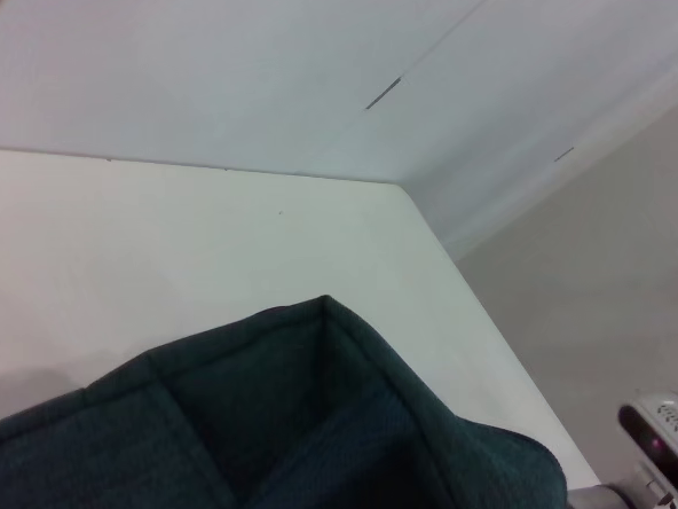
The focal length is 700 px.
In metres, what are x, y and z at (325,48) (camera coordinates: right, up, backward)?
(-0.010, 0.152, -0.515)

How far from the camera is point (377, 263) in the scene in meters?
0.73

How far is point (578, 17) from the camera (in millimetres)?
713

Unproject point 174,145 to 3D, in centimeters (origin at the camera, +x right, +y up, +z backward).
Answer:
(-12.4, 8.3, -52.8)

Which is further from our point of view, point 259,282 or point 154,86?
point 259,282

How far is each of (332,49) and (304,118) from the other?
0.09 m

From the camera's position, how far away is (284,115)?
0.57 m

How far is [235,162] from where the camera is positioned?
1.992 ft

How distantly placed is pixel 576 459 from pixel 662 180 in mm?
777

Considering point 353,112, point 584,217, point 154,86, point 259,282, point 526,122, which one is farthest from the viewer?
point 584,217

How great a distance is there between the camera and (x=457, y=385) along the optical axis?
702 mm

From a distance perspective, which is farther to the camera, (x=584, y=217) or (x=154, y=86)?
(x=584, y=217)

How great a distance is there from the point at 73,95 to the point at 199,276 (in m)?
0.15

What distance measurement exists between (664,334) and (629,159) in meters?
0.36

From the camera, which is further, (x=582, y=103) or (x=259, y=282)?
(x=582, y=103)

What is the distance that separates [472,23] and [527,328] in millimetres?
1059

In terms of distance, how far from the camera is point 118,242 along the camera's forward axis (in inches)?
17.85

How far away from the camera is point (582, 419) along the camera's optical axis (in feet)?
5.02

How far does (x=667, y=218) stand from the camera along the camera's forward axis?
1401 mm

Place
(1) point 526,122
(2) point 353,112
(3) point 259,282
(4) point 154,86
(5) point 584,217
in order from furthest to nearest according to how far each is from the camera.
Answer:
(5) point 584,217, (1) point 526,122, (2) point 353,112, (3) point 259,282, (4) point 154,86

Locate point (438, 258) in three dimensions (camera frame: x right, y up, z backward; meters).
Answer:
(0.124, -0.005, -0.873)

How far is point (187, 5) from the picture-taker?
0.40 metres

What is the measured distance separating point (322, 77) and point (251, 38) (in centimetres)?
10.4
